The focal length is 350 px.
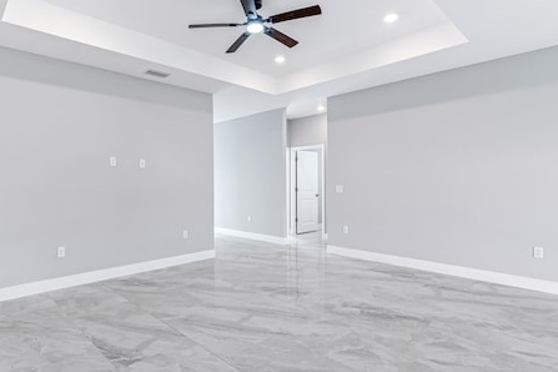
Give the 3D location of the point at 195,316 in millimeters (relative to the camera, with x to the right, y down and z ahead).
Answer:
(-809, 1238, 3301)

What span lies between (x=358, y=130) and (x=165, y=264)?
3724 millimetres

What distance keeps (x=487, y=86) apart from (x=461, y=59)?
51cm

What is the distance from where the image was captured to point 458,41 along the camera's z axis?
13.6 feet

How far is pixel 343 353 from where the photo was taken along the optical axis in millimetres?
2697

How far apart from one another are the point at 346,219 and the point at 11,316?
4.78 m

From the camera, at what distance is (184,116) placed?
5351 mm

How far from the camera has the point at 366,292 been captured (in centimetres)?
417

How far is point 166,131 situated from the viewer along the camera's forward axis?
5112 millimetres

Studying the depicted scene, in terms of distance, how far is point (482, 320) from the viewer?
11.4ft

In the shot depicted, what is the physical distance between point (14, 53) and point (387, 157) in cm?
514

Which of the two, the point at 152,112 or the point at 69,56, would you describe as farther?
the point at 152,112

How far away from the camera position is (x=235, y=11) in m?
3.58

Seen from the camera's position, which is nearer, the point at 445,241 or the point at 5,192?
the point at 5,192

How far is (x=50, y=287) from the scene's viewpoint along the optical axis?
3.83 metres

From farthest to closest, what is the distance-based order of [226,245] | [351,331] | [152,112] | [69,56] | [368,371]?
[226,245] > [152,112] > [69,56] > [351,331] > [368,371]

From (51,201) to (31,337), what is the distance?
1706 mm

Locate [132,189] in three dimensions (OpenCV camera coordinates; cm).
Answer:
(-205, 4, 470)

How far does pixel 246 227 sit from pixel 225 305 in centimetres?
422

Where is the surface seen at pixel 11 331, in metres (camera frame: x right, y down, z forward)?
(-2.29, 1.25, 2.77)

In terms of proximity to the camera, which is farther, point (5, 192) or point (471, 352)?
point (5, 192)

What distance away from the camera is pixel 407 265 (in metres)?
5.44

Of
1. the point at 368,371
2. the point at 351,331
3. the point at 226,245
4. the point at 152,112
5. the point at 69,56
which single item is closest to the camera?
the point at 368,371
